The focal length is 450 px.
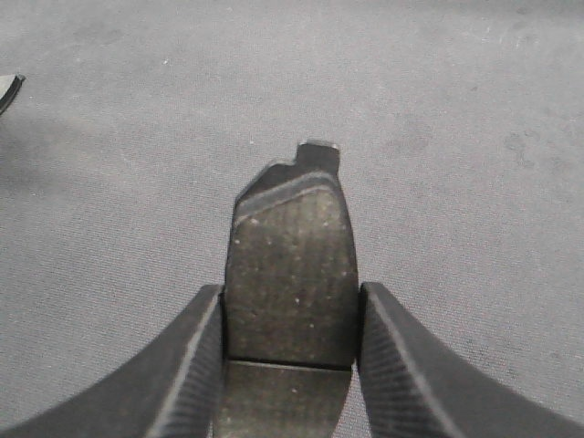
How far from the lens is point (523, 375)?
0.356 metres

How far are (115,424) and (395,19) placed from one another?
60.8 centimetres

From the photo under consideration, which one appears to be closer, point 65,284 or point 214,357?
point 214,357

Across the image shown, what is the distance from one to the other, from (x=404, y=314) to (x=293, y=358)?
0.110 ft

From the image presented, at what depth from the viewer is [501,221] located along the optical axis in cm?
42.4

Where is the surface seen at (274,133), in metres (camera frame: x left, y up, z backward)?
(0.021, 0.079, -0.503)

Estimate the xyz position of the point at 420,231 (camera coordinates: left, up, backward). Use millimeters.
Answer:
(-120, -25, -426)

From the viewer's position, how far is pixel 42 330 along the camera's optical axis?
40.9 cm

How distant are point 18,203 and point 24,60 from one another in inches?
9.28

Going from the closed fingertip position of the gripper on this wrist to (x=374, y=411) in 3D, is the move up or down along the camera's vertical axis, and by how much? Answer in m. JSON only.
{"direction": "down", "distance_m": 0.018}

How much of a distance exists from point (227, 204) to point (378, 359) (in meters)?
0.369

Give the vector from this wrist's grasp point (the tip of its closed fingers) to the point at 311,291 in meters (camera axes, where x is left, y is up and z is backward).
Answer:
(-0.005, 0.008, 0.007)

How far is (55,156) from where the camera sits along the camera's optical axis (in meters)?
0.514

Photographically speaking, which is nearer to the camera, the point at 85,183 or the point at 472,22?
the point at 85,183

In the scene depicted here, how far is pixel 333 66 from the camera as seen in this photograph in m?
0.550

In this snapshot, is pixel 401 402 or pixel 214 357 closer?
pixel 401 402

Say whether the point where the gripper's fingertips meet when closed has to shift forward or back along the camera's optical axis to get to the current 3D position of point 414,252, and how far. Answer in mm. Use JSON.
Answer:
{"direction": "forward", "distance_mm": 295}

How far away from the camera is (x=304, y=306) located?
113 mm

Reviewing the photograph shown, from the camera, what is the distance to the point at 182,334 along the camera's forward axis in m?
0.090

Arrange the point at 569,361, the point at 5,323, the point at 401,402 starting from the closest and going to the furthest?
1. the point at 401,402
2. the point at 569,361
3. the point at 5,323

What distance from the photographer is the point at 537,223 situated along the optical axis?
1.381 ft

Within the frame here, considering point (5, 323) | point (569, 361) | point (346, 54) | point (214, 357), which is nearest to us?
point (214, 357)

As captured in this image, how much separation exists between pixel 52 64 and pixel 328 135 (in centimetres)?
38.3

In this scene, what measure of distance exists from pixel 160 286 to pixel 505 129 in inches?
15.13

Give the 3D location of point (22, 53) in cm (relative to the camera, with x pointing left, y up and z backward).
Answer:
(36.5, 20.4, -61.3)

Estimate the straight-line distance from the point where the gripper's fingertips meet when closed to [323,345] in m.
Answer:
0.011

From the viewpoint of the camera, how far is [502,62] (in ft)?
1.738
